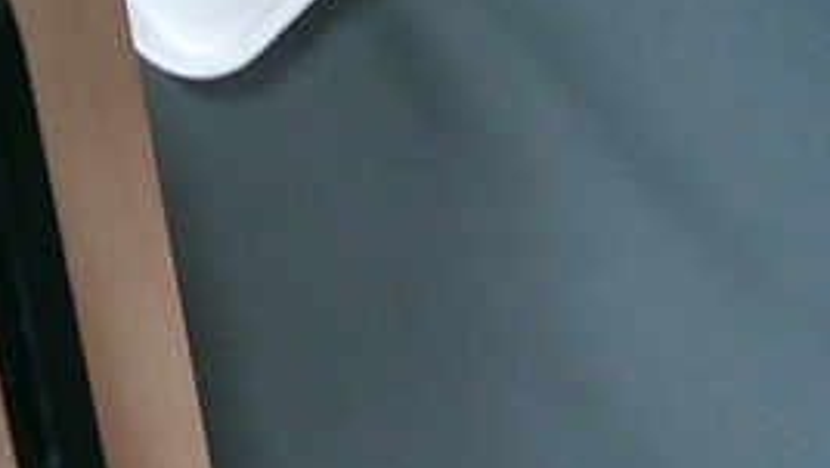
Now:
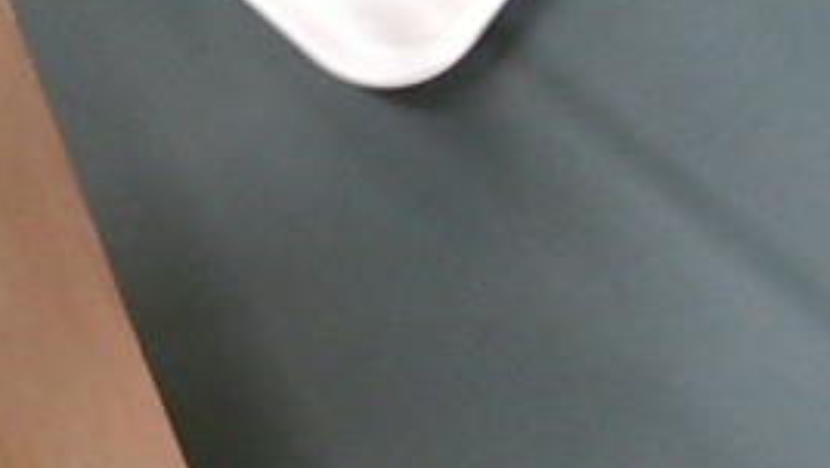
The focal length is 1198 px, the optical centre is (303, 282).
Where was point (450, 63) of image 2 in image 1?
[249, 61]
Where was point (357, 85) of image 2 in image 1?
[167, 72]
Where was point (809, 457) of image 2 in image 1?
[481, 423]
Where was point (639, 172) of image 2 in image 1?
[386, 175]
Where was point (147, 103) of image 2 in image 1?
out of view
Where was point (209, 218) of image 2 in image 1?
hidden
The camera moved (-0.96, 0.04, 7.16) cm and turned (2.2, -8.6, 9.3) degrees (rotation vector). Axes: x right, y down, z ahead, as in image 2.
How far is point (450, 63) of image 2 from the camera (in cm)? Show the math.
Same point in image 1: (249, 61)
Lens distortion: small
Without the rotation = (249, 61) rotated by (-2.2, 8.6, -9.3) degrees = (397, 105)
Shift in x = 397 − 450 = -53 px
Pixels from centre = 397 − 303 = 94 px
Depth = (focal length × move right − pixels from centre × move ahead) ÷ shift = (1198 × (-0.96) − 94 × 7.16) ÷ (-53) = (-1150.08 − 673.04) ÷ (-53) = -1823.12 ÷ (-53) = 34.4 cm
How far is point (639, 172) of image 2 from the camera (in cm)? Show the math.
Same point in image 1: (386, 175)
Lens distortion: small
Without the rotation = (386, 175) rotated by (-2.2, 8.6, -9.3) degrees = (553, 192)
Shift in x = 553 − 639 = -86 px
Pixels from centre = 553 − 303 = 250 px
Depth = (focal length × move right − pixels from centre × move ahead) ÷ shift = (1198 × (-0.96) − 250 × 7.16) ÷ (-86) = (-1150.08 − 1790) ÷ (-86) = -2940.08 ÷ (-86) = 34.2 cm
